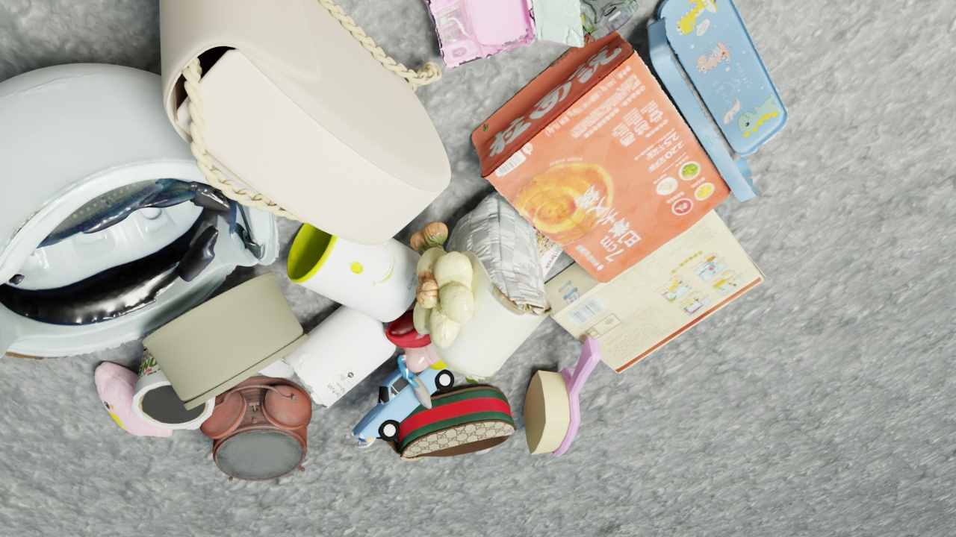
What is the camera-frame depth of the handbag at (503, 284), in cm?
64.6
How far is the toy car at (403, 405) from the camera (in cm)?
78.3
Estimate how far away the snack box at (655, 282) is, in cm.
78.5
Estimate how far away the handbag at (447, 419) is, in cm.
89.9
